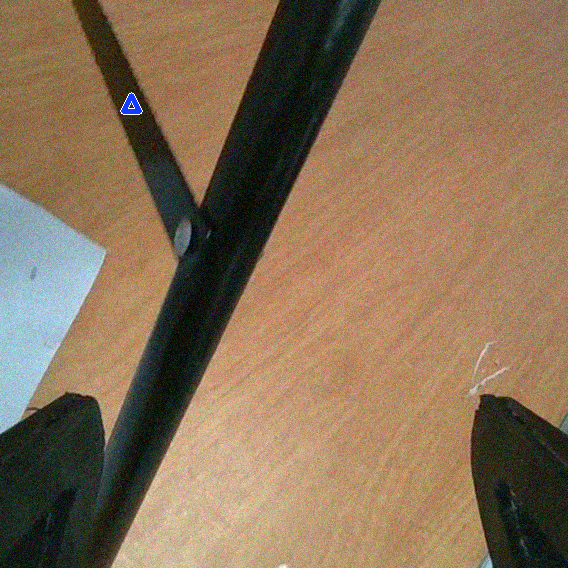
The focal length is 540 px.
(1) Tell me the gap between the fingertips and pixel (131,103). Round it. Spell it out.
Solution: seven centimetres
